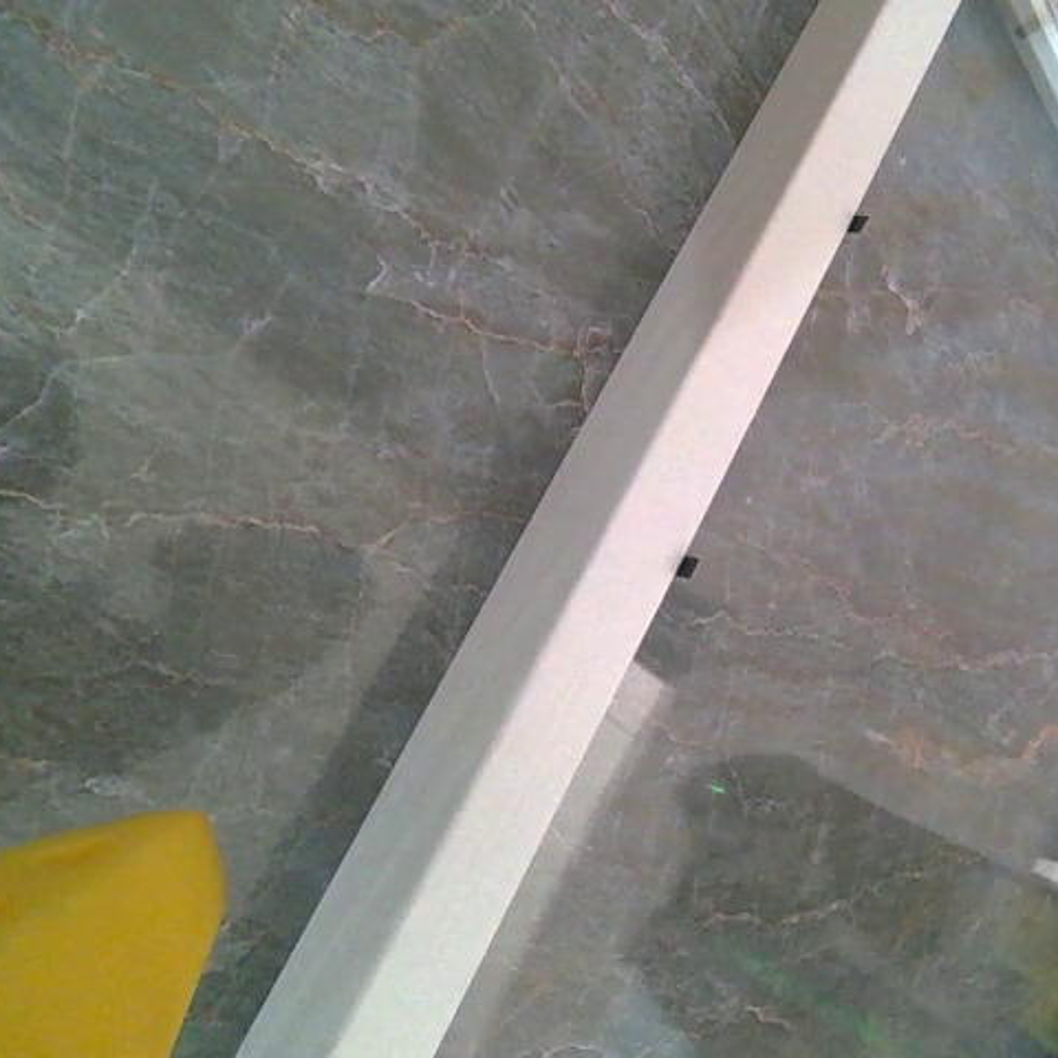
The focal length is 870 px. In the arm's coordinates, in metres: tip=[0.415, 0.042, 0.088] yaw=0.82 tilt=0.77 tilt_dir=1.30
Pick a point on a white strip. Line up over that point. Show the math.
White strip: at (389, 953)
Where the gripper would land: (363, 694)
Gap right in the image ≈ -0.006 m, ignoring height (the point only appears right of the landing spot because of the viewpoint)
Gap up in the image ≈ -0.037 m
Image right, in the arm's axes = (cos(yaw), sin(yaw)) = (cos(0.82), sin(0.82)) = (0.682, 0.731)
Image up, in the arm's axes = (-sin(yaw), cos(yaw)) = (-0.731, 0.682)
Move = gap right × image right + gap up × image up = -0.006 × (0.682, 0.731) + (-0.037) × (-0.731, 0.682) = (0.023, -0.030) m
Goal = tip + move = (0.415, 0.042) + (0.023, -0.030) = (0.438, 0.012) m
Distance to move = √(0.023² + (-0.030)²) = 0.038 m
Lined up already (within 0.02 m)? 0.038 ≥ 0.02, so no
